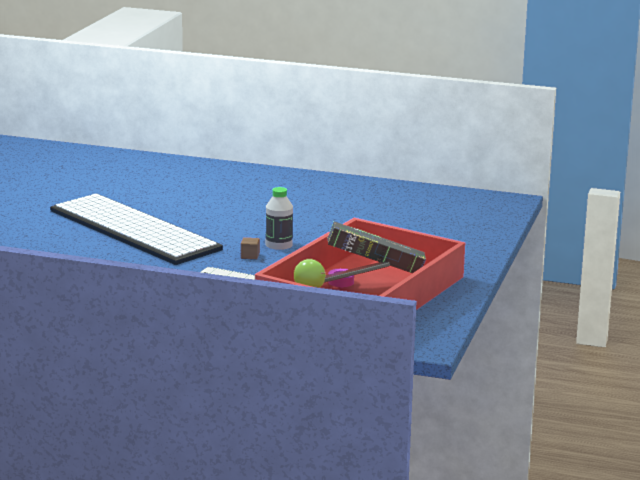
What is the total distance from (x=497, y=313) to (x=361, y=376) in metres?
1.420

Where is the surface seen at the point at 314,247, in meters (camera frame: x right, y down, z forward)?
(-0.011, 0.015, 3.371)

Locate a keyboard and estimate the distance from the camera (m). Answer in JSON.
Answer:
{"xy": [137, 229], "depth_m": 3.591}

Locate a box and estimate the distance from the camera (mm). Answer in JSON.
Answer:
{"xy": [375, 248], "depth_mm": 3318}

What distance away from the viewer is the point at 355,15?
5.999 meters

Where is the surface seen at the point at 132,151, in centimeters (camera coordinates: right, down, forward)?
(-46.4, -21.9, 414.7)

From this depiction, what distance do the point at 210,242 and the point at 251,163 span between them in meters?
0.587

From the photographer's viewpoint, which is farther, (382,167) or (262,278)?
(382,167)

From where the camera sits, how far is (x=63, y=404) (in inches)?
111.74

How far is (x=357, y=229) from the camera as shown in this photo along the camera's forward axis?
10.988 ft

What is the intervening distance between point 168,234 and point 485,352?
928 millimetres

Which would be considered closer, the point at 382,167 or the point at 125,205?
the point at 125,205

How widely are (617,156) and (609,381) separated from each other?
0.860 meters

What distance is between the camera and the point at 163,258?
3.468 metres

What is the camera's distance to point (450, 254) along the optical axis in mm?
3338

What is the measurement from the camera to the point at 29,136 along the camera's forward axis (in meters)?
4.235

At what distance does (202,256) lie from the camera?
137.45 inches

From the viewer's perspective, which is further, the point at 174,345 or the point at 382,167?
the point at 382,167

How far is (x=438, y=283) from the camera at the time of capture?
331.6cm
